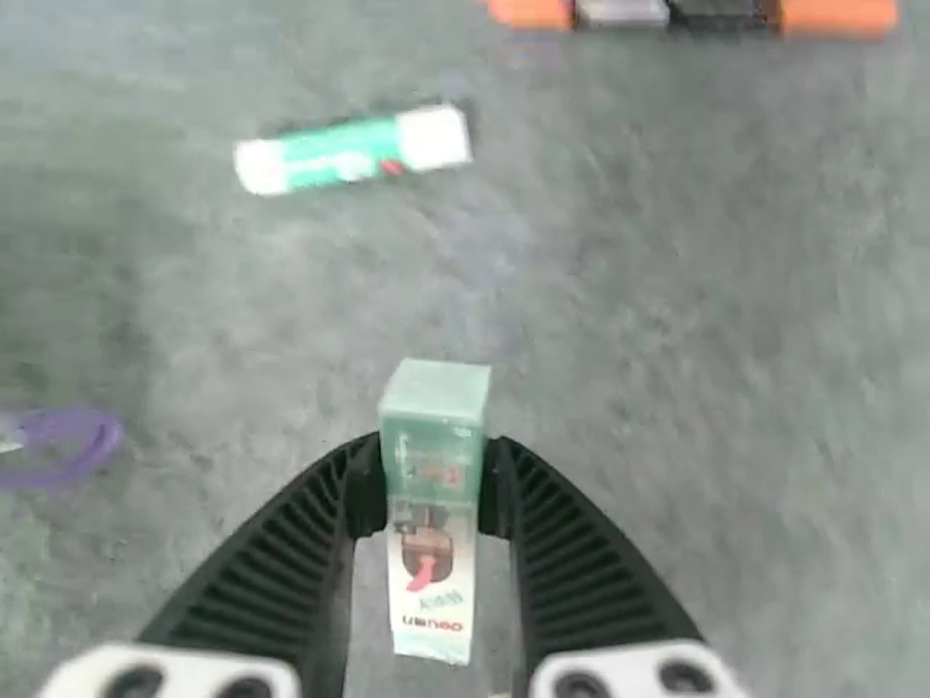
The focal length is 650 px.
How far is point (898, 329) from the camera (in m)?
0.251
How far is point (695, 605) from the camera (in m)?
0.263
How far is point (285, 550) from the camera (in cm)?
9.6
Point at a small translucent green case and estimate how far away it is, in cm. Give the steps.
Pixel: (432, 420)
Edges: (387, 508), (477, 514)
Apparent size = √((477 − 387)² + (514 − 508)²) = 90 px
True size ≈ 1.7 cm
Distance from the camera = focal length × true size / apparent size = 650 × 1.7 / 90 = 12.3 cm
